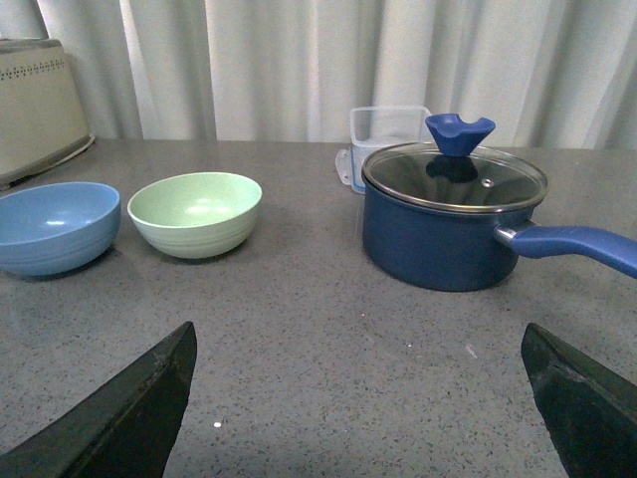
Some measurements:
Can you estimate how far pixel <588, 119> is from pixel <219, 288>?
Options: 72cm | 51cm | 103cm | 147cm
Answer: 72cm
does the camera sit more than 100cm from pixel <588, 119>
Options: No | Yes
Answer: No
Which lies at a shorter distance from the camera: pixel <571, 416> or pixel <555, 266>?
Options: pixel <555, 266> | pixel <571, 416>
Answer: pixel <571, 416>
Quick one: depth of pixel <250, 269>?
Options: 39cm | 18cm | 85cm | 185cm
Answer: 39cm
